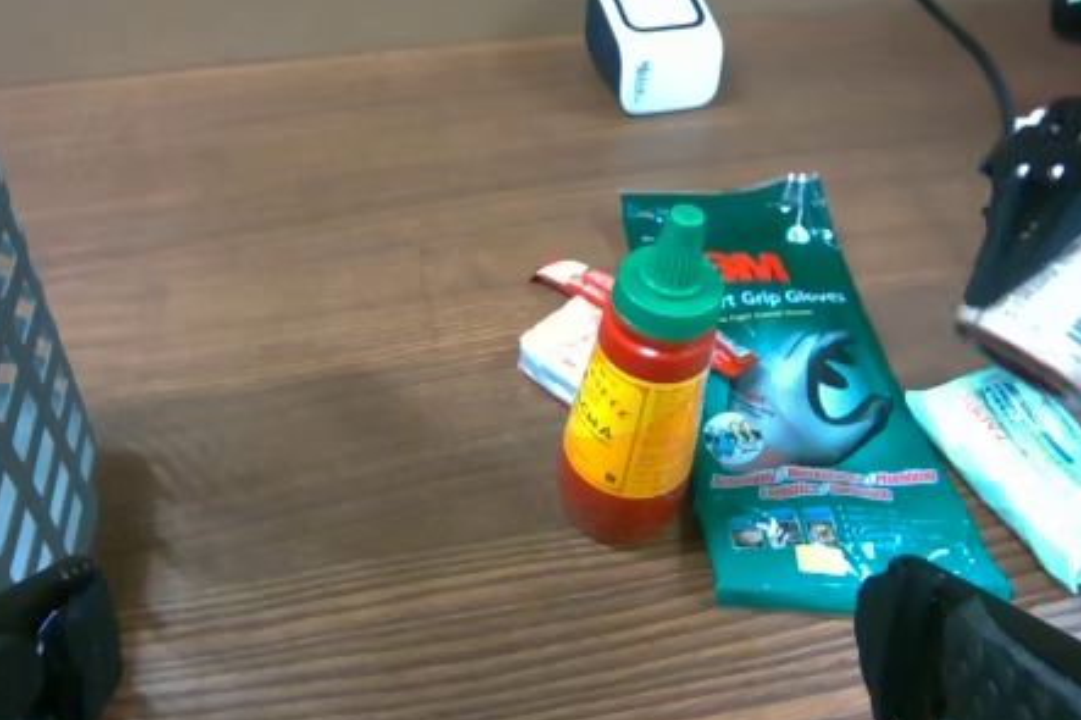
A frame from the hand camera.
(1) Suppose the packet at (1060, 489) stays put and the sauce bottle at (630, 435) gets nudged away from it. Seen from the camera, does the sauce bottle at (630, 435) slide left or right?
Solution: left
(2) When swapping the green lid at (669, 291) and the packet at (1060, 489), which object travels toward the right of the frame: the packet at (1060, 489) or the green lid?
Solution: the green lid
